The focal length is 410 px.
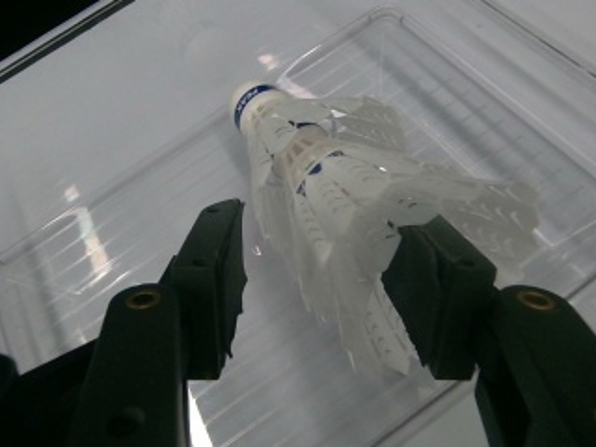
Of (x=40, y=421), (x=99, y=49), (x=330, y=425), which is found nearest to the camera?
(x=40, y=421)

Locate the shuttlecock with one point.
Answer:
(326, 176)

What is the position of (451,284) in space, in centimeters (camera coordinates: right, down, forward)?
(2.8, 1.1, 7.4)

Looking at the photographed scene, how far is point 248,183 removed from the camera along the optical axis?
0.190 meters

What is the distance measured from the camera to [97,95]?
0.752ft

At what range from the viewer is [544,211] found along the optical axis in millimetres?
165

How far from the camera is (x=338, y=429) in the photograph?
146 millimetres

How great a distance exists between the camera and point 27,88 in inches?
9.46

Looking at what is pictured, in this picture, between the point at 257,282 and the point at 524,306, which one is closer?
the point at 524,306

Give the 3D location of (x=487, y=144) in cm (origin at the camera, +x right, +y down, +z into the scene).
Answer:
(8.3, -3.5, 18.0)

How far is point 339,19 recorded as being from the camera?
0.223 metres

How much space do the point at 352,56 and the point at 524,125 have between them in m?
0.088

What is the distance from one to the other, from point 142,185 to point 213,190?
3.8 cm

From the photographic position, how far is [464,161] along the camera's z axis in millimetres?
179

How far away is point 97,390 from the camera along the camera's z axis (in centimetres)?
5.2

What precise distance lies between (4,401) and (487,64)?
0.219 meters

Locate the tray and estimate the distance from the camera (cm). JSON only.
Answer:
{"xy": [73, 259], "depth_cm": 18.8}

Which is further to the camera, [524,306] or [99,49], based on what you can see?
[99,49]

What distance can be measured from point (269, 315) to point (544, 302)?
4.37 inches
